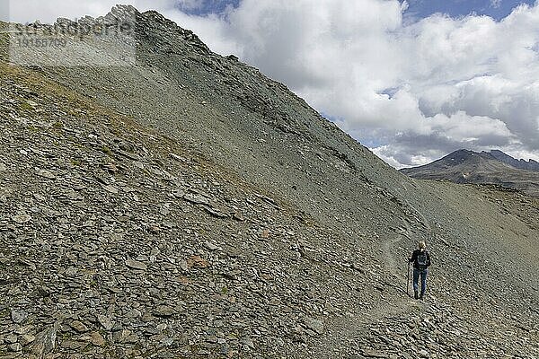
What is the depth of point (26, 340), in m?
8.12
